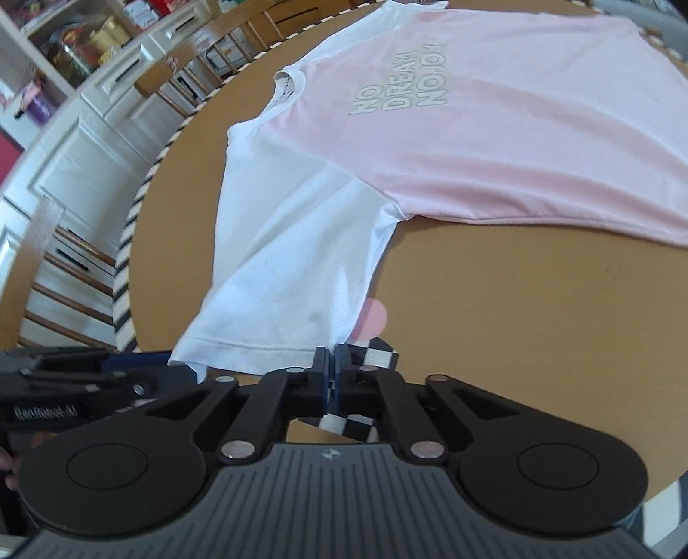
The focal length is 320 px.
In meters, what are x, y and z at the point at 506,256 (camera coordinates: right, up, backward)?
(0.111, 0.011, -0.177)

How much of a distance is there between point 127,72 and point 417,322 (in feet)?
4.099

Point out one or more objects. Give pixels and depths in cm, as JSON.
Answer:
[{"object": "small pink disc", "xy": [372, 320], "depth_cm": 19.1}]

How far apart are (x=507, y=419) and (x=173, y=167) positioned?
509 millimetres

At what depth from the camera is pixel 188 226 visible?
0.326 m

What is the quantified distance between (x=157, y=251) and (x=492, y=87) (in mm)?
400

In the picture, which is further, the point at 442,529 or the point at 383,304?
the point at 383,304

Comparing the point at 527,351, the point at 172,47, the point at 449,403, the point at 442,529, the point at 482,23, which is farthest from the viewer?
the point at 172,47

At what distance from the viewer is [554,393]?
127 mm

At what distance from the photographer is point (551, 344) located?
0.141 meters

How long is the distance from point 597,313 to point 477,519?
0.170 meters

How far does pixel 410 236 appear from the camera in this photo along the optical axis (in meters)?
0.212

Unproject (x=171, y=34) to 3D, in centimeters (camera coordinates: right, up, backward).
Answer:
(-67.2, 101.1, -91.0)

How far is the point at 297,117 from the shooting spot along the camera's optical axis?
32.8cm

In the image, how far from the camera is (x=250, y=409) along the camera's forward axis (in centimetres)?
6.9

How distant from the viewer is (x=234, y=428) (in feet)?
0.197

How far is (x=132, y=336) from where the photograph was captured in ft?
0.917

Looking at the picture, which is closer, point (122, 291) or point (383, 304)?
point (383, 304)
